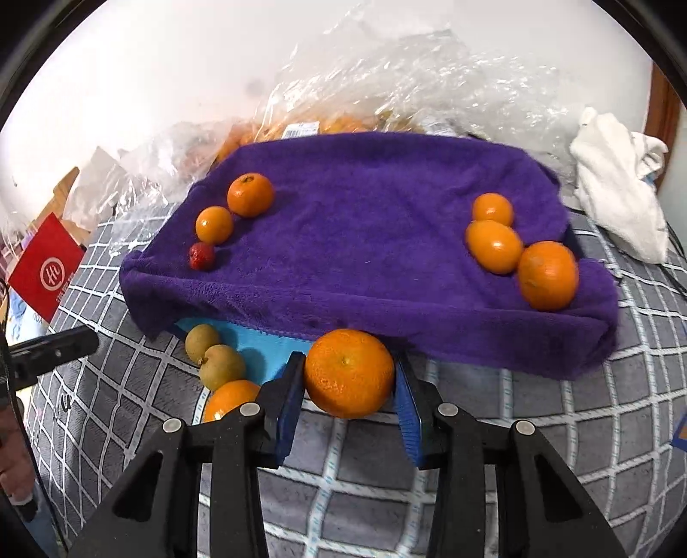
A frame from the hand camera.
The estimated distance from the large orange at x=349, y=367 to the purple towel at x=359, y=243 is 4.2 inches.
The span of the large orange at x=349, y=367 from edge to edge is 1.5 inches.
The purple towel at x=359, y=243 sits 7.3 inches from the camera.
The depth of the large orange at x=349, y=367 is 4.0 inches.
